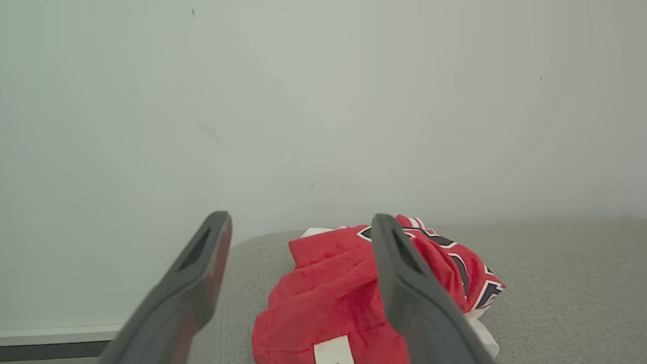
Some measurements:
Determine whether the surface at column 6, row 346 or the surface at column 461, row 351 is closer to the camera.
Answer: The surface at column 461, row 351.
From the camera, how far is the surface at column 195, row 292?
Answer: 8.1 centimetres.
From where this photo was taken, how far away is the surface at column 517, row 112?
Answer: 61.7 centimetres.
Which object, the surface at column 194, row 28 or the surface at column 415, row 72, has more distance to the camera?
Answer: The surface at column 415, row 72.
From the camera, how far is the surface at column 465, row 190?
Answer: 66.3 centimetres.
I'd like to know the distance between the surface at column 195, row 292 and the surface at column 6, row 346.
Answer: 79.3 centimetres.
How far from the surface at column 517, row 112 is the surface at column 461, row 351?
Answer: 64.3 centimetres.
